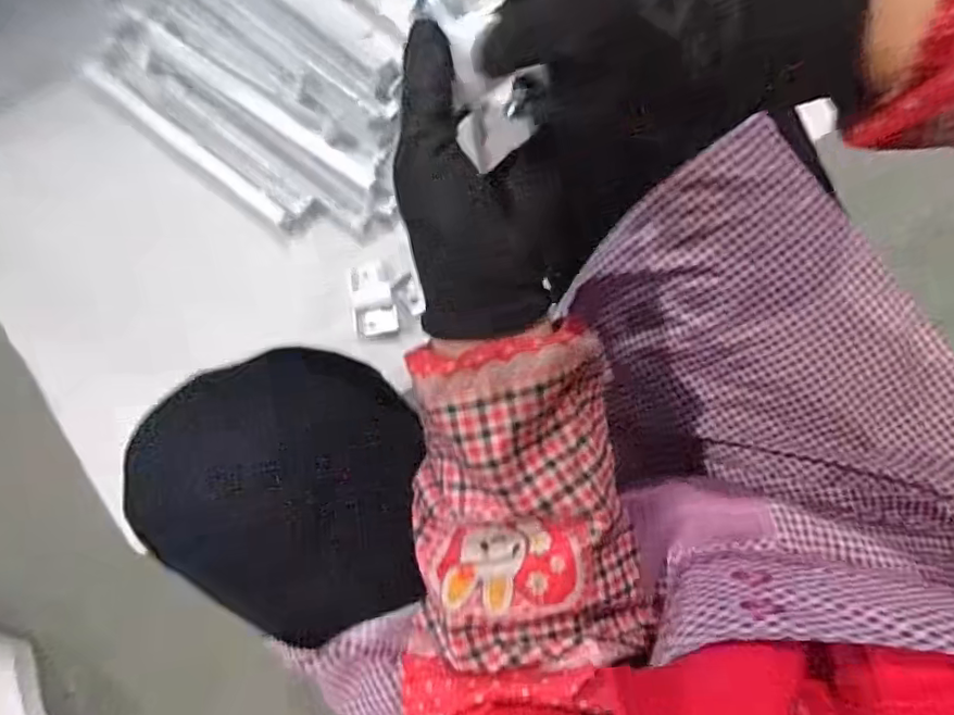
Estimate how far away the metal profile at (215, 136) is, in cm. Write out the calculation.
Endpoints: (104, 52), (306, 225)
True size ~ 33.8 cm
Size in the image = sqrt((306 - 104)**2 + (225 - 52)**2) = 266 px
Focal length ~ 610 px
Depth = focal length * true size / size in the image = 610 * 33.8 / 266 = 77.5 cm
